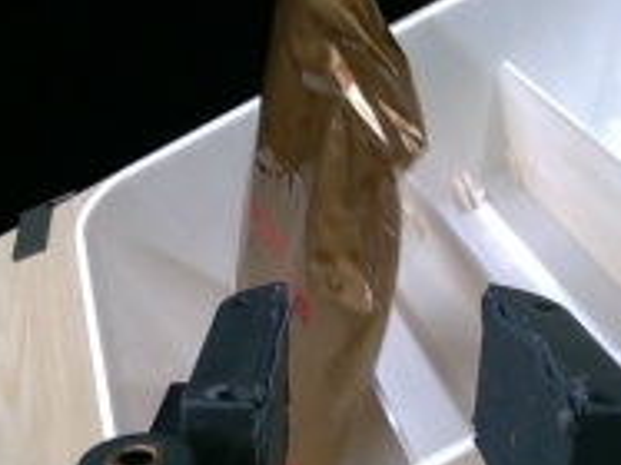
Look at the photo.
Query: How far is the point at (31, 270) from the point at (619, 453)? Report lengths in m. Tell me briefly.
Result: 0.402 metres
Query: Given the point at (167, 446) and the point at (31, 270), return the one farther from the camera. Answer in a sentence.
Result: The more distant is the point at (31, 270).
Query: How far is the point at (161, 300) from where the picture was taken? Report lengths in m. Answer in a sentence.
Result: The point at (161, 300) sits about 0.283 metres away.
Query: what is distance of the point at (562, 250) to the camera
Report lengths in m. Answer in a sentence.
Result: It's about 0.289 metres away.
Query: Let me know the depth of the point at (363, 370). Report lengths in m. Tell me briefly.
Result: Approximately 0.189 metres.
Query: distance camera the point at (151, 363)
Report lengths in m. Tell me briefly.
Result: About 0.252 metres.
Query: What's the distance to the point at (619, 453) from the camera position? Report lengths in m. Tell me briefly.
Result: Estimated at 0.071 metres.
